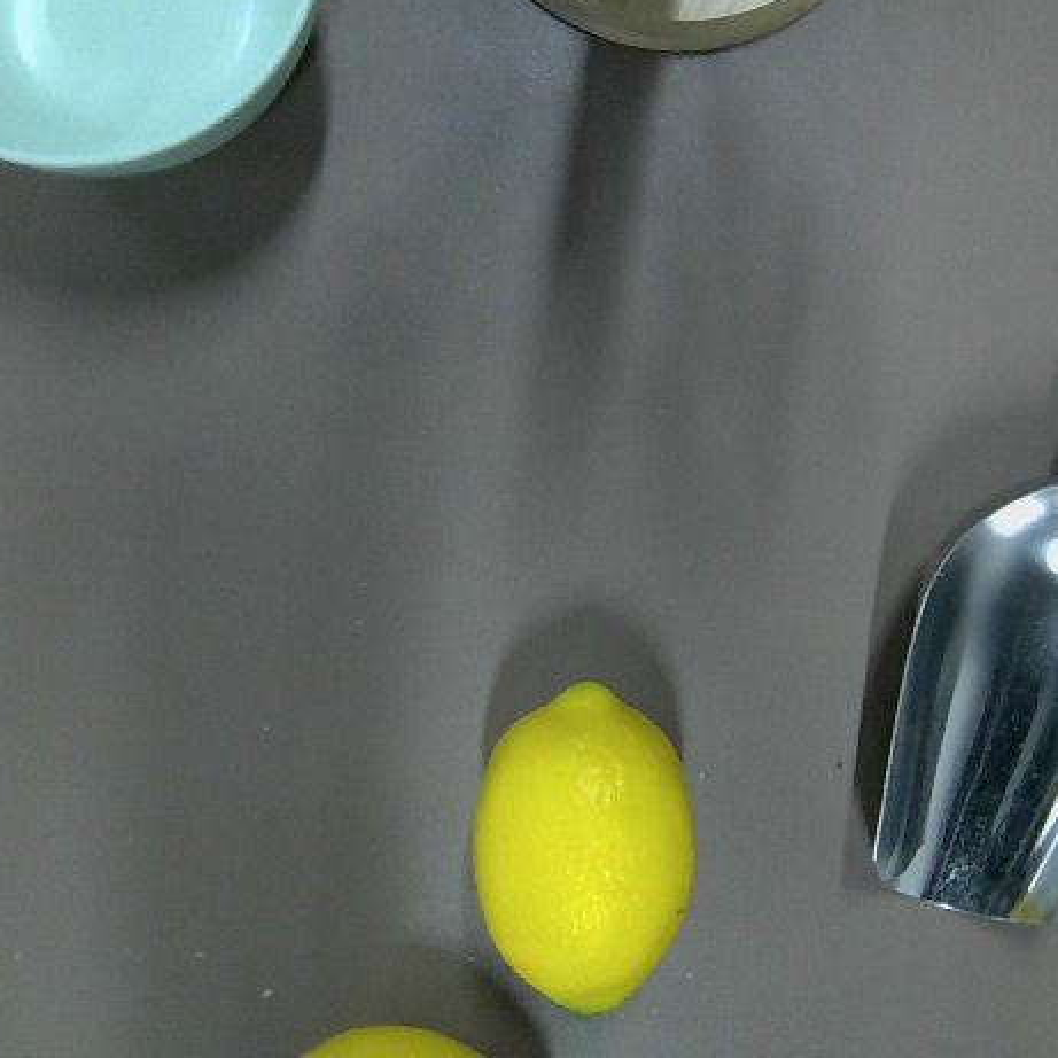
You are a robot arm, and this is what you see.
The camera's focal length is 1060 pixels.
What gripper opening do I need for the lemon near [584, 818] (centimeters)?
6.2 cm
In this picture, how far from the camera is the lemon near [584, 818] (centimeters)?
28.3 cm
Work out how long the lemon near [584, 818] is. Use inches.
3.5 in
